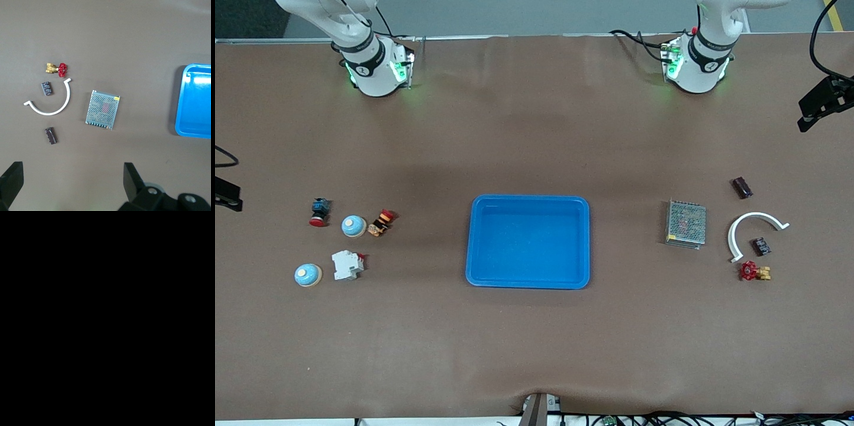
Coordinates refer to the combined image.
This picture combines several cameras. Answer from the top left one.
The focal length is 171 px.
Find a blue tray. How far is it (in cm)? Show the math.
Pixel: (201, 101)
Edges: (198, 137), (205, 64)
Span in the image = √((205 − 198)² + (137 − 64)²) = 73 px
Actual span ≈ 26.1 cm
Distance from the camera = focal length × actual span ÷ span in the image = 171 × 26.1 ÷ 73 = 61.1 cm
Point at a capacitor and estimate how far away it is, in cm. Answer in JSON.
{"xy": [51, 135], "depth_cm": 64.5}
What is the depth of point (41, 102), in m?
0.654
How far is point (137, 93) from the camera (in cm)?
64.0
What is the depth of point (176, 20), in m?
0.609
